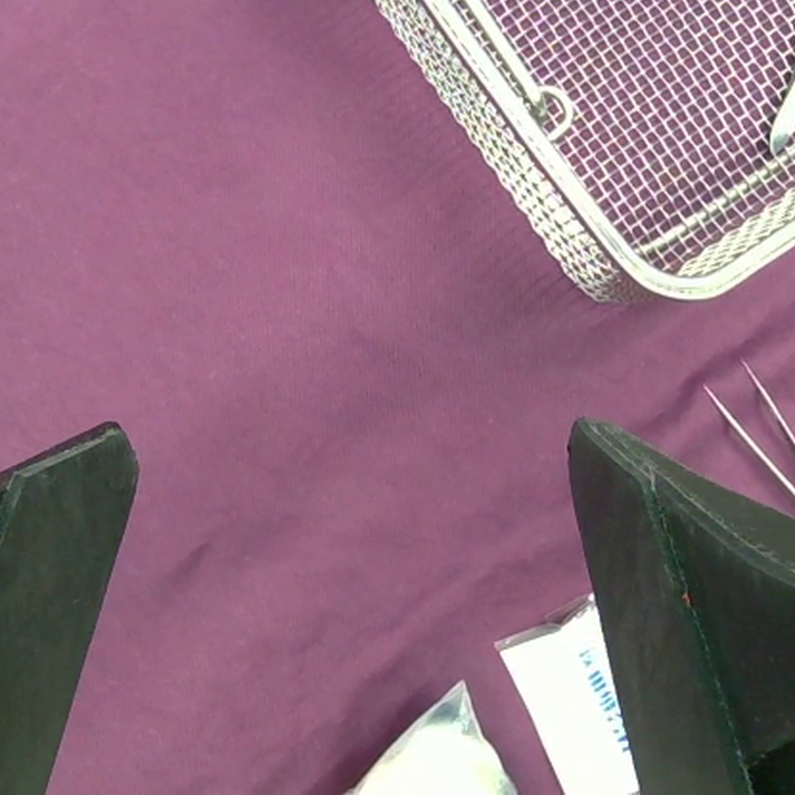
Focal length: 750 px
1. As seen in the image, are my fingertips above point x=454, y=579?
yes
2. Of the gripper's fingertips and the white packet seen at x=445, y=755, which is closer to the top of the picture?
the gripper's fingertips
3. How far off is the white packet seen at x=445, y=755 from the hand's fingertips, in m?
0.157m
